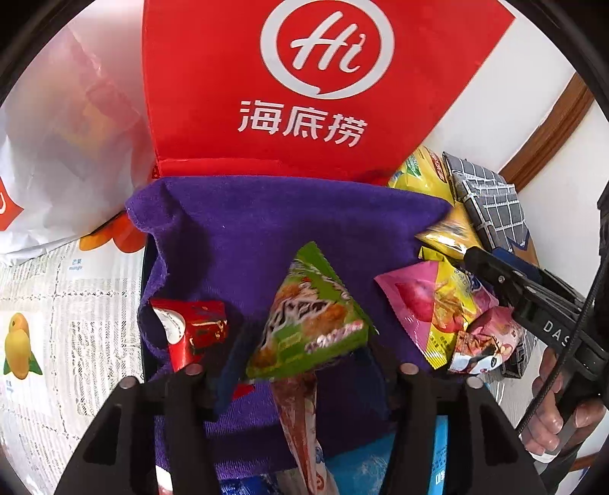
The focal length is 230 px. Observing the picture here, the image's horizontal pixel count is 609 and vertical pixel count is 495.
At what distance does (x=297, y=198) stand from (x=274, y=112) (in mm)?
82

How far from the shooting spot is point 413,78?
112 mm

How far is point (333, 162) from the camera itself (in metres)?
0.186

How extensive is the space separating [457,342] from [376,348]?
0.120 metres

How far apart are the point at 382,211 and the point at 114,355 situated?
28.1 cm

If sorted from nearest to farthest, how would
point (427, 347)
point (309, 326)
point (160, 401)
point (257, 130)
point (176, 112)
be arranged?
point (160, 401), point (309, 326), point (176, 112), point (257, 130), point (427, 347)

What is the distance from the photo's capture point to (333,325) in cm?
8.9

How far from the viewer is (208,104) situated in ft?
0.390

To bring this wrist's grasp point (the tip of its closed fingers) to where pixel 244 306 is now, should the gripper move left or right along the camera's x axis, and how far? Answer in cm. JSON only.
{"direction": "left", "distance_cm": 4.1}

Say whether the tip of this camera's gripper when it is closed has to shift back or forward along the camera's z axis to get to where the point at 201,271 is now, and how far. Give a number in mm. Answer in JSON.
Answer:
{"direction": "forward", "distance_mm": 35}

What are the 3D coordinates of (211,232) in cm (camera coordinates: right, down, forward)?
(-7.3, -2.7, 18.1)

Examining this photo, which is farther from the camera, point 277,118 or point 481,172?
point 481,172

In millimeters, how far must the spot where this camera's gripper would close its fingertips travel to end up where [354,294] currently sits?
79

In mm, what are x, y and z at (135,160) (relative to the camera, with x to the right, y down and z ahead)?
(-144, -91, 151)

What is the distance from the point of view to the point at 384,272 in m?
0.212

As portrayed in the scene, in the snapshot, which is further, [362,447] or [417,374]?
[362,447]

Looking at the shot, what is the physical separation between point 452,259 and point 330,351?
0.175 m

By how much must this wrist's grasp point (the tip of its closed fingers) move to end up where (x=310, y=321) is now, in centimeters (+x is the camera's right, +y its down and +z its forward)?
(0.4, -1.1, -3.6)

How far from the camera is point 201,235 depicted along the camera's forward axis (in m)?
0.176

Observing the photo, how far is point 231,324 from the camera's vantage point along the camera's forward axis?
0.514 feet

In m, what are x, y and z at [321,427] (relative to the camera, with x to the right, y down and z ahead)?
(0.014, 0.114, 0.136)

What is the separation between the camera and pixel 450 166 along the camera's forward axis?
0.903 feet

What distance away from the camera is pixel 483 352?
0.135 meters

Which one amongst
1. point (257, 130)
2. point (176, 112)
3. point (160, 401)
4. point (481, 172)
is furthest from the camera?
point (481, 172)

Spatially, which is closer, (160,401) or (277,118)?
(160,401)

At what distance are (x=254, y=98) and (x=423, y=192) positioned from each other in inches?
8.76

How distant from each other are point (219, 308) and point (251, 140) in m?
0.123
